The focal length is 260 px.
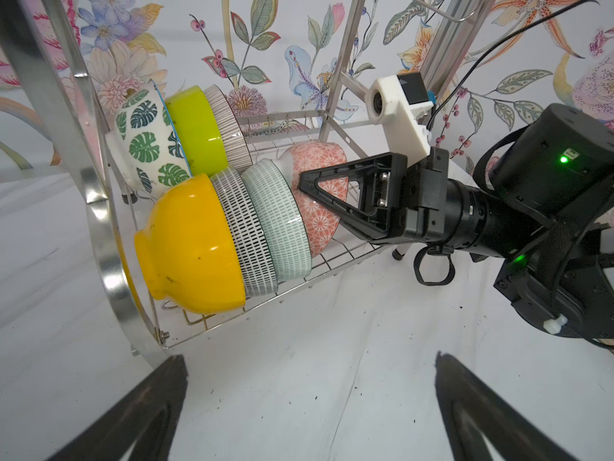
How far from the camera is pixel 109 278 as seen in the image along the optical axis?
0.145 metres

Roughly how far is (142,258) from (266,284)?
8.7 centimetres

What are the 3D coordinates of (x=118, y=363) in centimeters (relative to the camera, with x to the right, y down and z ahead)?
(-17.3, 11.4, 24.3)

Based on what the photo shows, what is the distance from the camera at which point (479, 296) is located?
37.1cm

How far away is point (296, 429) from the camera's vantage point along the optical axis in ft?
0.783

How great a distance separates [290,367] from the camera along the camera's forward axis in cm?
26.8

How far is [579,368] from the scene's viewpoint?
332mm

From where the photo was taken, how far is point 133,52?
1.160 ft

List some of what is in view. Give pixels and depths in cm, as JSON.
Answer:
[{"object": "coral-patterned bowl", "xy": [315, 158], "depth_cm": 22.7}, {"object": "dish rack", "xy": [106, 239], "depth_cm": 14.9}]

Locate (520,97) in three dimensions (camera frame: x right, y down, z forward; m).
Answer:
(0.437, -0.254, 0.516)

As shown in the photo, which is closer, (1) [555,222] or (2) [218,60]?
(1) [555,222]

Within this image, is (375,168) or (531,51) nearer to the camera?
(375,168)

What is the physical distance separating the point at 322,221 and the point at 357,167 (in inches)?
2.00

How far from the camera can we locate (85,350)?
0.801 ft

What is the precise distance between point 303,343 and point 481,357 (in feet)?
0.724

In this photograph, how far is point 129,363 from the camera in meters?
0.245

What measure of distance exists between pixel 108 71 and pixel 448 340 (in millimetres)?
556
